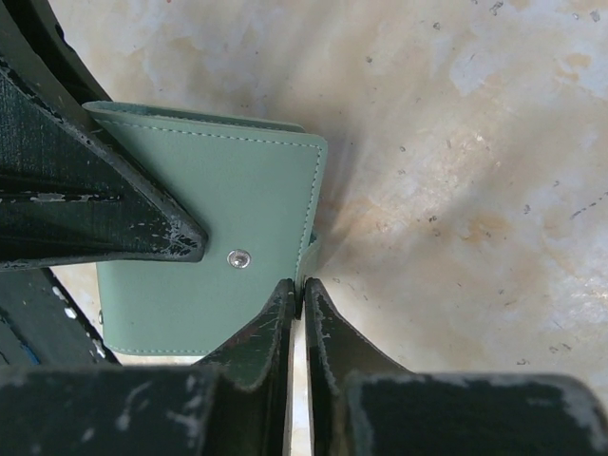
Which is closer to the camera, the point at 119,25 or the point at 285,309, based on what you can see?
the point at 285,309

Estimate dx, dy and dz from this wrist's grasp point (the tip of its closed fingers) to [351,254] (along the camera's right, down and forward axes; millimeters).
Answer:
(21, -11, 21)

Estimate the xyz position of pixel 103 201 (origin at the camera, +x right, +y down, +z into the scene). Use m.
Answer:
(-0.064, -0.008, 0.131)

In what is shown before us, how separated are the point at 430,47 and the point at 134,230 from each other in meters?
0.12

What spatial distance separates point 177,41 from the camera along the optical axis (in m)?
0.20

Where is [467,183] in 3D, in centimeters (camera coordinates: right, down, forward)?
(5.8, -1.6, 14.5)

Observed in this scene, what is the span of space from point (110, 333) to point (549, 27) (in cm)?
19.4

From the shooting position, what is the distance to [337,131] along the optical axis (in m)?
0.17

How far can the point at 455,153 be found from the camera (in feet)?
0.48

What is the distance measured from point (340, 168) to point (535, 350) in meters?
0.10

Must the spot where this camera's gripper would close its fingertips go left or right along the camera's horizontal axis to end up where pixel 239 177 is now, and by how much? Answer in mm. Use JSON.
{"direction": "left", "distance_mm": 22}

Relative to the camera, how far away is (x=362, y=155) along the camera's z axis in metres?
0.16

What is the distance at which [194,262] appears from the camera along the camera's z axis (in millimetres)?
152

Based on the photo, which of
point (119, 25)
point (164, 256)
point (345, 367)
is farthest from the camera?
point (119, 25)

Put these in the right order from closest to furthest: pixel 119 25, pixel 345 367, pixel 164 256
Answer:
pixel 345 367 < pixel 164 256 < pixel 119 25

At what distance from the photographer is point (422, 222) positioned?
15.4 centimetres

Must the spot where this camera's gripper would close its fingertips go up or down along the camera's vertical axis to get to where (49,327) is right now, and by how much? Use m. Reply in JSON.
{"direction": "down", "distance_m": 0.047}

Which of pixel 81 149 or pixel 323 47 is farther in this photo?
pixel 323 47

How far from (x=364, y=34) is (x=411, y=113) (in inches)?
1.39

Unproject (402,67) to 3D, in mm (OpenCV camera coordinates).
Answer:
(36, -59, 149)

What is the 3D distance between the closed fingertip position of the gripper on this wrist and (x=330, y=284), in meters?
0.03

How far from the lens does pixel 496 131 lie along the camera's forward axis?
13.8cm

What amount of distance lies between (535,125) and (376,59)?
0.06 metres

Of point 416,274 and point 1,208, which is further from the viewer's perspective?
point 416,274

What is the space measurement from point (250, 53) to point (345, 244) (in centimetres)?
9.2

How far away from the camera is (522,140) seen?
135 mm

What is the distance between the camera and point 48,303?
0.28 meters
